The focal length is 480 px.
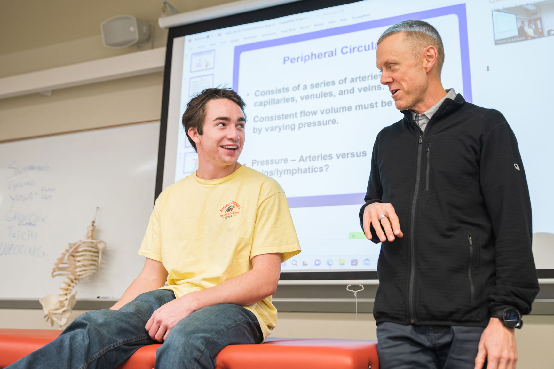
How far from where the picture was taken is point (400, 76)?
1.32 m

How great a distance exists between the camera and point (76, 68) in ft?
10.8

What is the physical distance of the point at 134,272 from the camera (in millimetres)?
2938

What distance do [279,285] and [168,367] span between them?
1.38 m

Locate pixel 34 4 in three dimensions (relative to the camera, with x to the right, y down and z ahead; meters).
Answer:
(-1.92, -1.42, 3.76)

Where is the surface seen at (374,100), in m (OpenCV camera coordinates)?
(0.49, -0.42, 2.38)

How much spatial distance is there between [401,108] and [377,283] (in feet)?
3.57

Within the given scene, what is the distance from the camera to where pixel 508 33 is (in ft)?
7.24

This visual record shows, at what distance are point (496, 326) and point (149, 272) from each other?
112 centimetres

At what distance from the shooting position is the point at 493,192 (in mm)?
1144

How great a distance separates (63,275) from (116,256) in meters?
0.33

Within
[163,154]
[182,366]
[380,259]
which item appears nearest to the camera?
[182,366]

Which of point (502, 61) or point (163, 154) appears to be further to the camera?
point (163, 154)

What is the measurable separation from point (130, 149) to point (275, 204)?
1953mm

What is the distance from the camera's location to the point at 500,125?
1.20m

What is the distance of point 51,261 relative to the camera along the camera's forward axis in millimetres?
3156

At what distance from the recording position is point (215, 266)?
1.48 m

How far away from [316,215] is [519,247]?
1.34m

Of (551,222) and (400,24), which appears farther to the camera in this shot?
(551,222)

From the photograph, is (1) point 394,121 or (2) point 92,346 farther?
(1) point 394,121

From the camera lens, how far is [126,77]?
130 inches

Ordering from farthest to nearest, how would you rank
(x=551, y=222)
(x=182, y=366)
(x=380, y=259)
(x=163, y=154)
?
(x=163, y=154)
(x=551, y=222)
(x=380, y=259)
(x=182, y=366)

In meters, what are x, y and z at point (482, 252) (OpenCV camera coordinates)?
(0.49, 0.16, 1.13)
